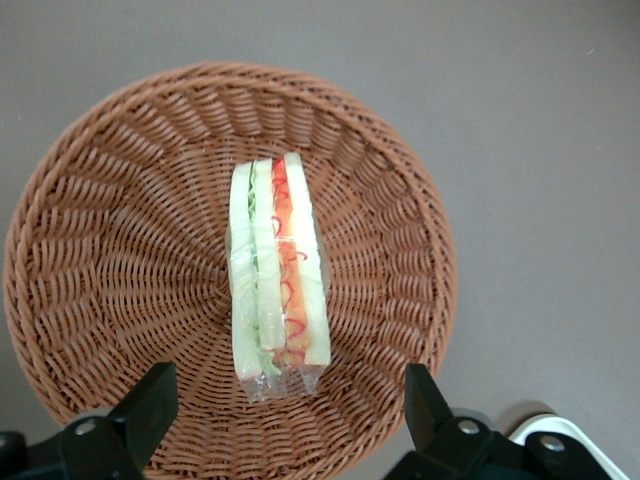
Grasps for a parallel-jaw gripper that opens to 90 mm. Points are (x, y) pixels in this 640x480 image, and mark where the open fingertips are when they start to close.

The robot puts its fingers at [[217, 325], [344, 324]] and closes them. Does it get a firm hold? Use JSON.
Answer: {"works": true}

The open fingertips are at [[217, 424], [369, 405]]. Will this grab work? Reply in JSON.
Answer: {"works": false, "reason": "misses"}

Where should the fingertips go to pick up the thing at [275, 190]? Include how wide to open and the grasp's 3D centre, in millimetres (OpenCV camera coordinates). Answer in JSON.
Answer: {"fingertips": [[210, 280], [339, 264]], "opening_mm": 73, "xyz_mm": [-27, 15, 221]}

